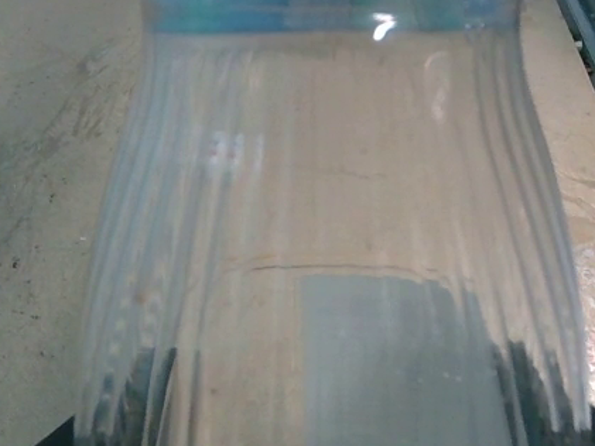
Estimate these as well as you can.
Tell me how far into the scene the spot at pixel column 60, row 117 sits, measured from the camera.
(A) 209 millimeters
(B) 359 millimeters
(B) 359 millimeters
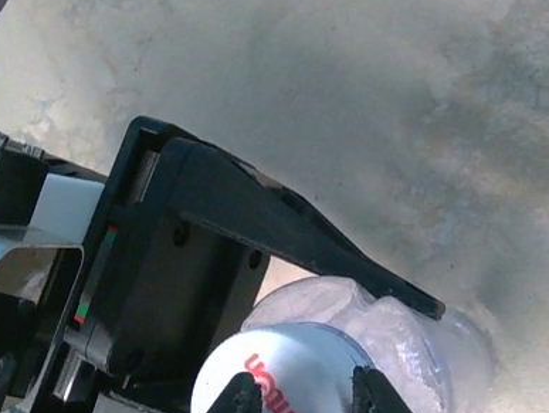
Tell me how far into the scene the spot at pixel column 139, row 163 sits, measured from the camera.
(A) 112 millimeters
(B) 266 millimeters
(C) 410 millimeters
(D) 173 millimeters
(D) 173 millimeters
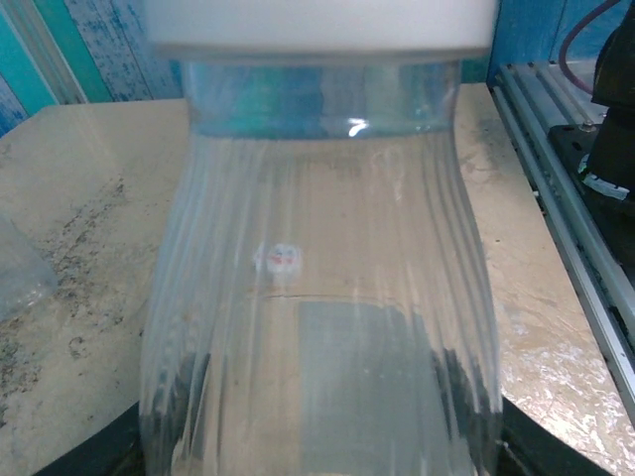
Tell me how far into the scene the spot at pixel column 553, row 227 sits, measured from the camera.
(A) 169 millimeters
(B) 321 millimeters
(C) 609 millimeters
(B) 321 millimeters
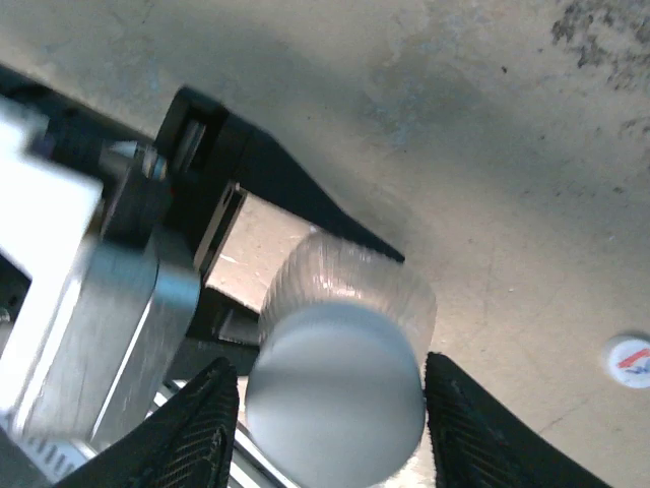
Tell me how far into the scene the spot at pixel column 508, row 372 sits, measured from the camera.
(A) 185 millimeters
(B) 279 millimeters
(B) 279 millimeters
